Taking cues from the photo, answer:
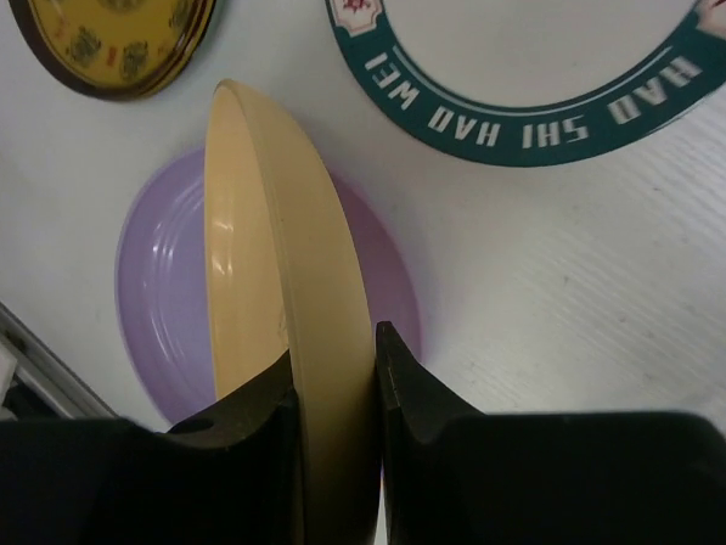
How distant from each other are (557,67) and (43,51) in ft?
0.944

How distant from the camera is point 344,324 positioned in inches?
3.92

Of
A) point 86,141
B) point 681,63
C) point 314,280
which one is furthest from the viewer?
point 86,141

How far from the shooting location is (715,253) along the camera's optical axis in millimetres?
195

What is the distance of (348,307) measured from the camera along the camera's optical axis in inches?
4.01

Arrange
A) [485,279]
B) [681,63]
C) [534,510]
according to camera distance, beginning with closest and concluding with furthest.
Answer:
[534,510] < [681,63] < [485,279]

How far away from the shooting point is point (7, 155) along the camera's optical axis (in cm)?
34.6

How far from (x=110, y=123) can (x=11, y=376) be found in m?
0.243

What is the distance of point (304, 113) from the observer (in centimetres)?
25.1

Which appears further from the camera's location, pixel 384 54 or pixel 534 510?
pixel 384 54

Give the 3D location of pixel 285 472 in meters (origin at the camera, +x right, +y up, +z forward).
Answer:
(-0.011, -0.028, 0.068)

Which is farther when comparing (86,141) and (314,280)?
(86,141)

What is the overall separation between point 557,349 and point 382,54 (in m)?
0.160

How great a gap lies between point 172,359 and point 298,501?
257 mm

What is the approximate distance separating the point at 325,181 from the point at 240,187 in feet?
0.456

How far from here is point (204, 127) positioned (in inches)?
10.88

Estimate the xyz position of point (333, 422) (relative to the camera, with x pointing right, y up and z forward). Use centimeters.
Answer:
(-0.5, -2.8, 9.0)

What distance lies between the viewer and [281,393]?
89 millimetres

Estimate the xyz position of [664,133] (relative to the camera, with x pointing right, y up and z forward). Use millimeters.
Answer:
(124, 57, 193)

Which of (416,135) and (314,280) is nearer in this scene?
(314,280)

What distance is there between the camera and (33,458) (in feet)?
0.106

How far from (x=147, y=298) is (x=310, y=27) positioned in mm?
187

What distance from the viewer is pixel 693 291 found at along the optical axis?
0.201 metres
